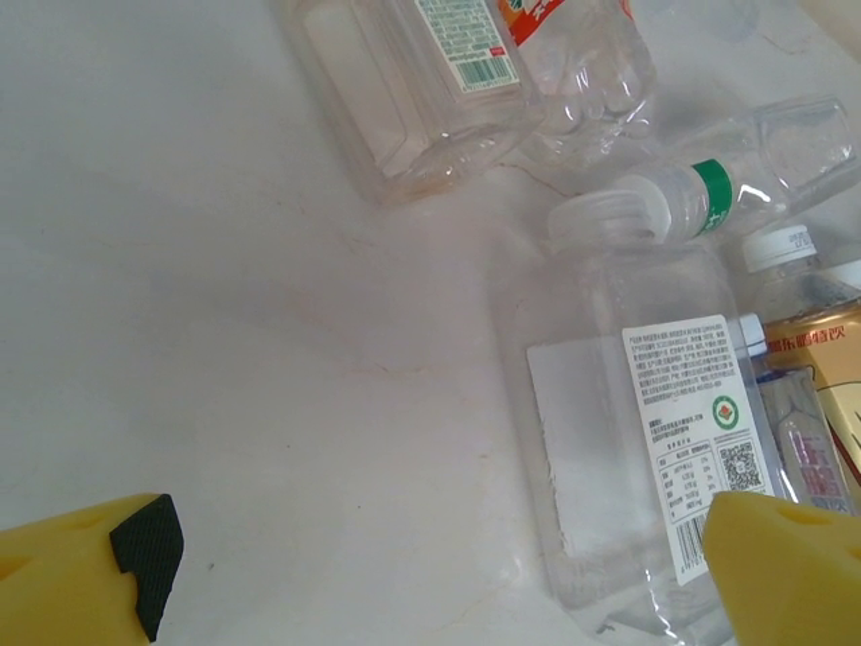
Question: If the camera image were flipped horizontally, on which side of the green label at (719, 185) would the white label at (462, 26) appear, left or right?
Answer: Right

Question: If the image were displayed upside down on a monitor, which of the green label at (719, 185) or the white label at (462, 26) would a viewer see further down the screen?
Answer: The white label

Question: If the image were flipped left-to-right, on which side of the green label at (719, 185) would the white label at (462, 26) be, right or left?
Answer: Right

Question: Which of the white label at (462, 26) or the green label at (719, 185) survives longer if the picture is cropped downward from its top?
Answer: The green label

